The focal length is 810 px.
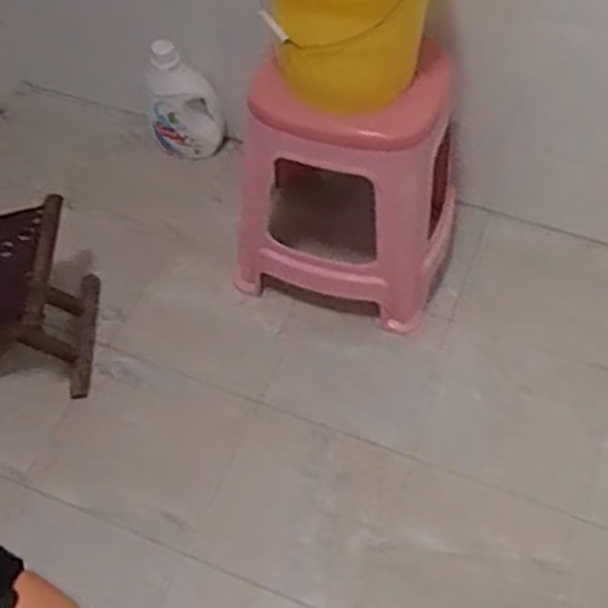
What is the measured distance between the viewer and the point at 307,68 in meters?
1.159

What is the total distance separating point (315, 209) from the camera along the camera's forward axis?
1570 mm

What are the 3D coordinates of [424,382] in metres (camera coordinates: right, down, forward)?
(0.213, 0.139, 1.430)

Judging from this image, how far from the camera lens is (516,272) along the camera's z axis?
154.7 cm

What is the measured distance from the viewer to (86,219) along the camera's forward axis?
1595 millimetres

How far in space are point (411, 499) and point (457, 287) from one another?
412mm

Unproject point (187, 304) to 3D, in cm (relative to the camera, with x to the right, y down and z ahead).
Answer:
(-22.1, 0.1, 152.8)

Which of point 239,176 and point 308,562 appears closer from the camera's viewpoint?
point 308,562

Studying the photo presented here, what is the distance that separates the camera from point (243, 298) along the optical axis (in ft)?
4.962

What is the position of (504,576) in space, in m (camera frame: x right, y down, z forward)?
(0.308, 0.418, 1.261)

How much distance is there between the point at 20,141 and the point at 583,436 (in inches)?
48.00

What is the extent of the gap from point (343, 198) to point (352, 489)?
54.2 centimetres

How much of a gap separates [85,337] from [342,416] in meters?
0.469

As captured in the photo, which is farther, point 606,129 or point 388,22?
point 606,129

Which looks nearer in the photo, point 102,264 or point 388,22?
point 388,22

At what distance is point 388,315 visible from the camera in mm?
1464

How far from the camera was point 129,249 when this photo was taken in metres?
1.584

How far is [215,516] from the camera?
1.323 m

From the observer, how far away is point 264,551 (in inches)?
50.74

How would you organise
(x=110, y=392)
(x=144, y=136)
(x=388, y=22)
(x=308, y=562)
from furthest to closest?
(x=144, y=136)
(x=110, y=392)
(x=308, y=562)
(x=388, y=22)

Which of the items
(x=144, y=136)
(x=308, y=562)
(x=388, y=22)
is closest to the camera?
(x=388, y=22)

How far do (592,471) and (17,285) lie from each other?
3.231 feet

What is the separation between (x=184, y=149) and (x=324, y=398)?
24.35 inches
